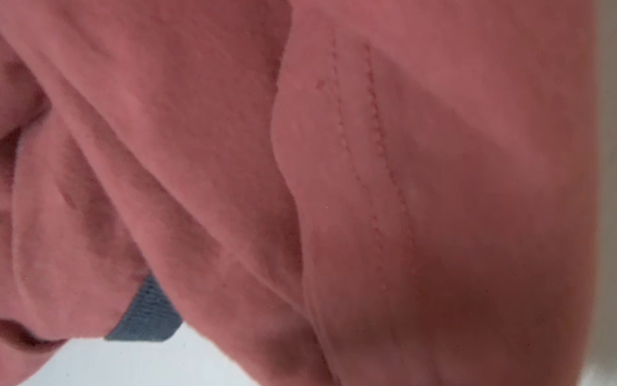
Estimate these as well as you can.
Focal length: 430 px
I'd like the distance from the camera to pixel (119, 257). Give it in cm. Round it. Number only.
11
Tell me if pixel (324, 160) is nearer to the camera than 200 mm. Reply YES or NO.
YES
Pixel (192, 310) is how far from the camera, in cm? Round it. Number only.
10
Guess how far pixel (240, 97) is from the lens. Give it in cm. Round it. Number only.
9
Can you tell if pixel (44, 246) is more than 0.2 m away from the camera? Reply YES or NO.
NO
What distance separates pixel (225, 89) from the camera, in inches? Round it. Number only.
3
